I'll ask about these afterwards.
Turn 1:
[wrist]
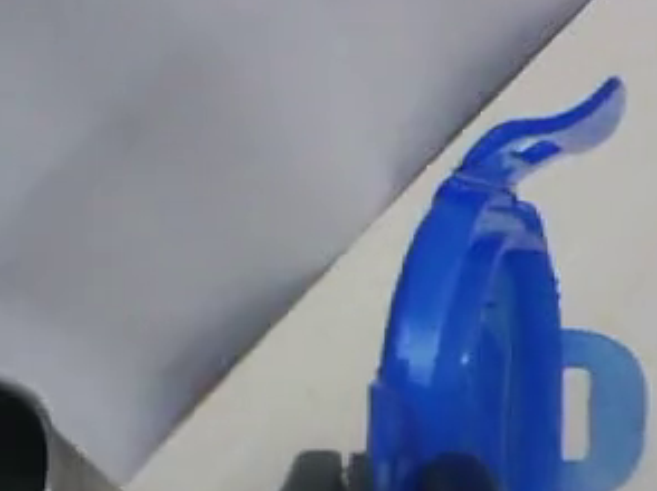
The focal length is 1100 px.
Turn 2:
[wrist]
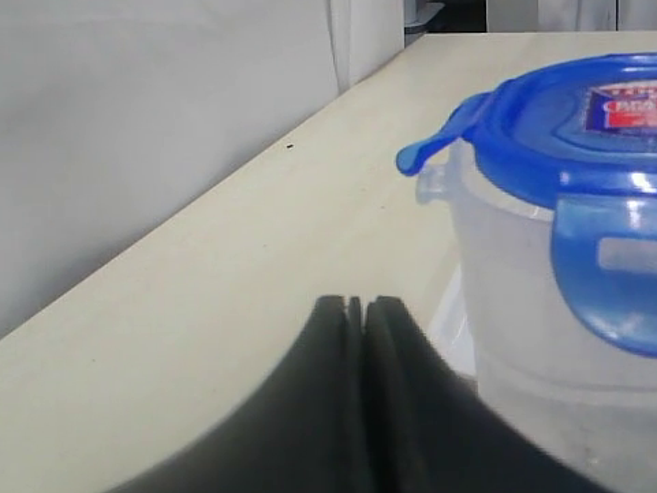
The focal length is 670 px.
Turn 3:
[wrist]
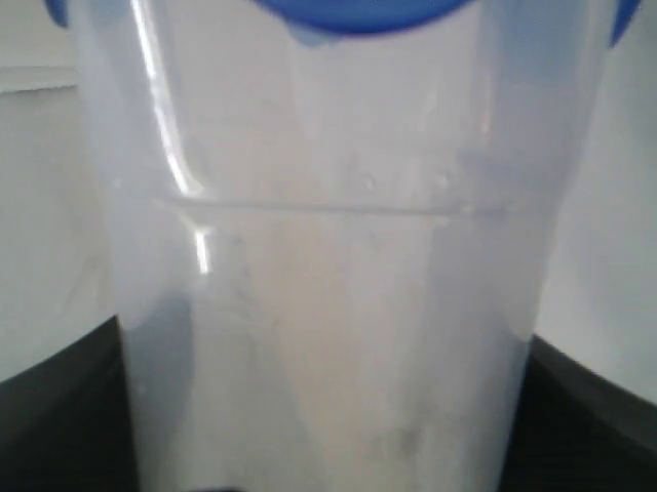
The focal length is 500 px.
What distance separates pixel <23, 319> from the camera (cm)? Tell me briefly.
About 42.9 cm.
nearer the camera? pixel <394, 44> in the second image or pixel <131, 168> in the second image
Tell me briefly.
Pixel <131, 168> in the second image, by the look of it.
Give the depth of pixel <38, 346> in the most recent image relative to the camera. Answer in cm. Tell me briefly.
42.3 cm from the camera.
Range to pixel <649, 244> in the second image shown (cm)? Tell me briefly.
It's about 11.6 cm away.
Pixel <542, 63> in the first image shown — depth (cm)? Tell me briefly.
Close to 51.0 cm.
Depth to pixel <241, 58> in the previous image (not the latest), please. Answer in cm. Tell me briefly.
Around 58.4 cm.
